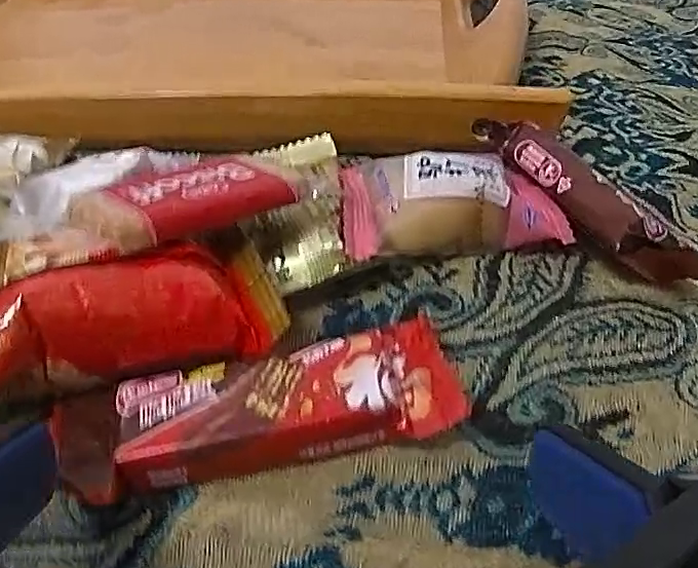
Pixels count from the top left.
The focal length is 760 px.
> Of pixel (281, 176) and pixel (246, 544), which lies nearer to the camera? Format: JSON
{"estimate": "pixel (246, 544)"}
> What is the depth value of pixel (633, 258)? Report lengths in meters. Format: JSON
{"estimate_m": 0.205}
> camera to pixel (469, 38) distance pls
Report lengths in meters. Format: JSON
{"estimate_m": 0.322}
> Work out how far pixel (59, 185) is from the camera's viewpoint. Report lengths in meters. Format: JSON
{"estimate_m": 0.228}
